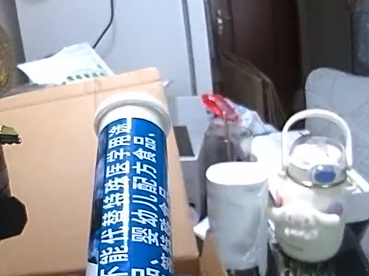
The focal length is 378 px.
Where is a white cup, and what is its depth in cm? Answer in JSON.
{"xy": [237, 214], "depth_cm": 43.1}
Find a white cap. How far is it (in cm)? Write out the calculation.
Pixel: (132, 109)
Edges: (95, 112), (168, 113)
Apparent size = √((168 − 95)² + (113 − 112)²) = 73 px
True size ≈ 3.0 cm
Distance from the camera = focal length × true size ÷ apparent size = 378 × 3.0 ÷ 73 = 15.5 cm
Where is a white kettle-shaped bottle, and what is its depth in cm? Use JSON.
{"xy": [311, 196], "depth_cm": 40.6}
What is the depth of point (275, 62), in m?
3.390
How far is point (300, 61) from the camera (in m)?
3.333
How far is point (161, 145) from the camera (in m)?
0.140
